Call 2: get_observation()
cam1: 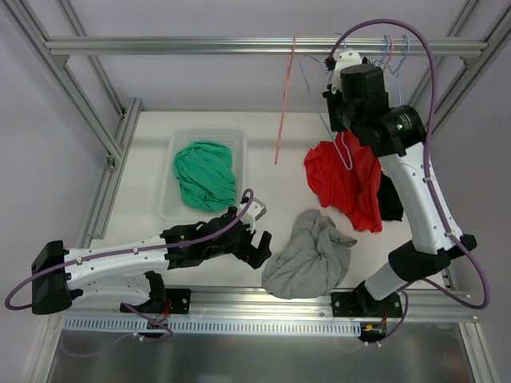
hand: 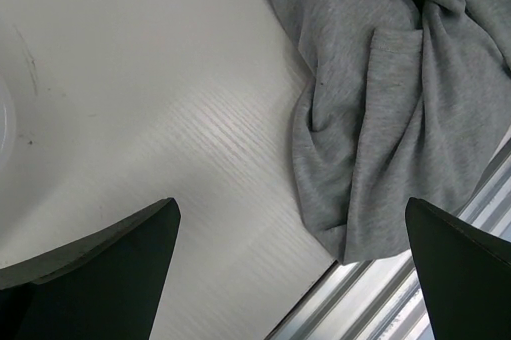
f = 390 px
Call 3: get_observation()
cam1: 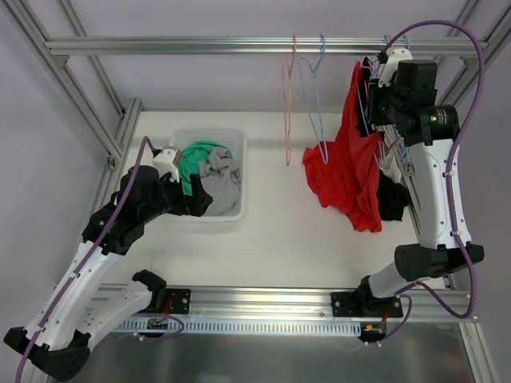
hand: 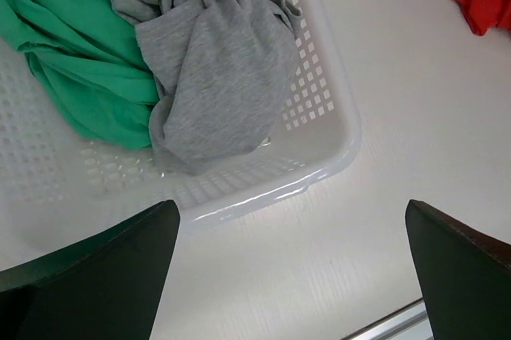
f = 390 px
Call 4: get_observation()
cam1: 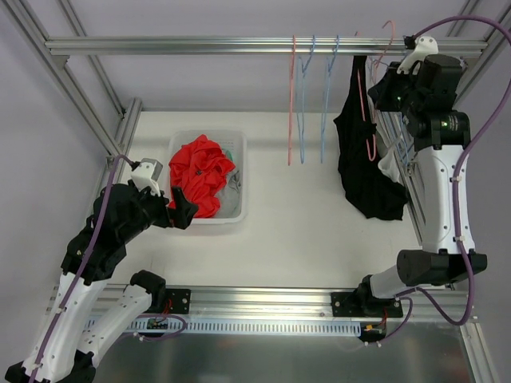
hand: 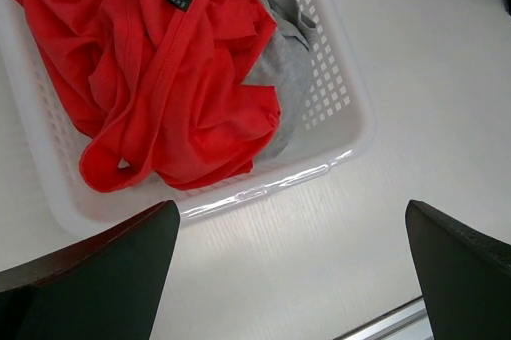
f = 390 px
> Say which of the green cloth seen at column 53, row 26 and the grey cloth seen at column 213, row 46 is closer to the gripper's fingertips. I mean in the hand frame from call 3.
The grey cloth
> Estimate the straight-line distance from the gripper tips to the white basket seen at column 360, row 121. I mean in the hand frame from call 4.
21.3 centimetres
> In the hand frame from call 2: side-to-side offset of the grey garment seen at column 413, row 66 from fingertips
8.3 centimetres to the right
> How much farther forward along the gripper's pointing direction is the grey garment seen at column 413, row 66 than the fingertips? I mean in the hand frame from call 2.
14.0 centimetres
